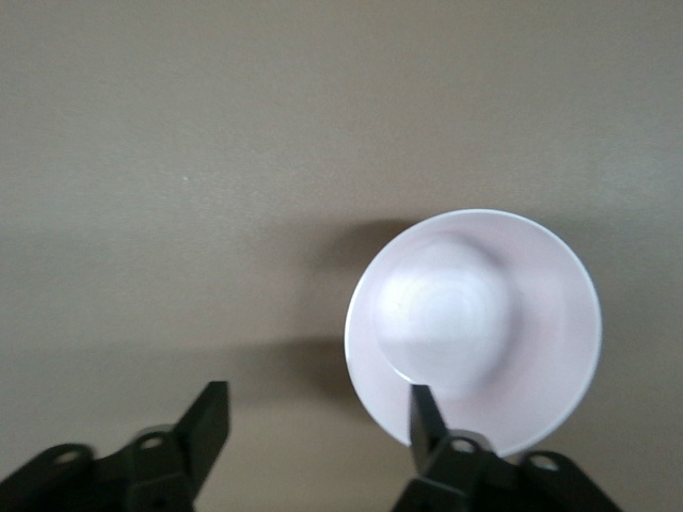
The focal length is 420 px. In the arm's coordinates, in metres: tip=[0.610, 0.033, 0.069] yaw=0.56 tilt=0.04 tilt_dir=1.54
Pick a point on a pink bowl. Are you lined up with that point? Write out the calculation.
Pink bowl: at (473, 320)
Going straight down, the gripper lands at: (324, 360)
Error right in the picture ≈ 0.086 m
Error up in the picture ≈ 0.022 m
Picture right, in the arm's axes = (cos(yaw), sin(yaw)) = (cos(0.56), sin(0.56)) = (0.847, 0.531)
Picture up, in the arm's axes = (-sin(yaw), cos(yaw)) = (-0.531, 0.847)
Move = error right * picture right + error up * picture up = 0.086 * (0.847, 0.531) + 0.022 * (-0.531, 0.847) = (0.061, 0.064) m
Goal = tip + move = (0.610, 0.033) + (0.061, 0.064) = (0.671, 0.097) m
Distance to move = sqrt(0.061^2 + 0.064^2) = 0.088 m
Lined up (within 0.02 m)? 0.088 >= 0.02, so no
